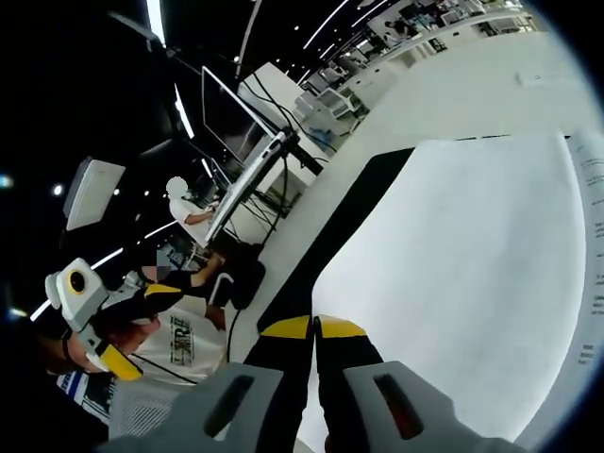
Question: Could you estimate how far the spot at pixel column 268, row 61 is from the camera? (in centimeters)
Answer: Maybe 340.4cm.

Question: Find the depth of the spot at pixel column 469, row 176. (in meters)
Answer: Around 0.130m.

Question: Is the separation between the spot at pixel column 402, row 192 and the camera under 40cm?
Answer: Yes.

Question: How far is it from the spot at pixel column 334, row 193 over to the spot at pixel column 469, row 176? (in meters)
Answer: 0.225m

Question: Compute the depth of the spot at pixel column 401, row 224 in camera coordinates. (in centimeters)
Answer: 17.5cm.

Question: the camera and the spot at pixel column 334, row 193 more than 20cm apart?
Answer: Yes.

